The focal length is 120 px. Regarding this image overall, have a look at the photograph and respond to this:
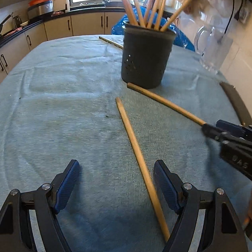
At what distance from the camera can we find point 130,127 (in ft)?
0.49

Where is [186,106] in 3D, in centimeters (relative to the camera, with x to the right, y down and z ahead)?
(10.3, -3.3, 19.0)

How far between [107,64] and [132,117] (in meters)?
0.14

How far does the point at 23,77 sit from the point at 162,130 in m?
0.31

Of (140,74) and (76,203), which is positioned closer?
(76,203)

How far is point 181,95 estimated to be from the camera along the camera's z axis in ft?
0.67

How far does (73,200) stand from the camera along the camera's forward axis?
0.10 m

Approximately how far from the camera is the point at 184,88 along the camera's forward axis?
0.710 ft

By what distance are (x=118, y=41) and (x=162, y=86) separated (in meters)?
0.23

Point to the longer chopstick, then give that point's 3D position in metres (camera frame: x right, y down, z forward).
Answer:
(165, 104), at (0.062, -0.034, 0.181)

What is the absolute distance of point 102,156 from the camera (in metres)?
0.13

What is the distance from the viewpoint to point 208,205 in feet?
0.18

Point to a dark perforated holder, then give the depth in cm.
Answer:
(145,58), 15.1 cm

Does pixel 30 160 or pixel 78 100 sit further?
pixel 78 100

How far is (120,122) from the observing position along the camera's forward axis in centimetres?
15.6

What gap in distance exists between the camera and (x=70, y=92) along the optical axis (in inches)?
6.91

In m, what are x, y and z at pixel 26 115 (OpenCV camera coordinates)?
(-0.155, -0.018, 0.144)

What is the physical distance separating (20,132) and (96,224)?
0.521 feet

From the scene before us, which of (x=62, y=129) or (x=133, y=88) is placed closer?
(x=62, y=129)
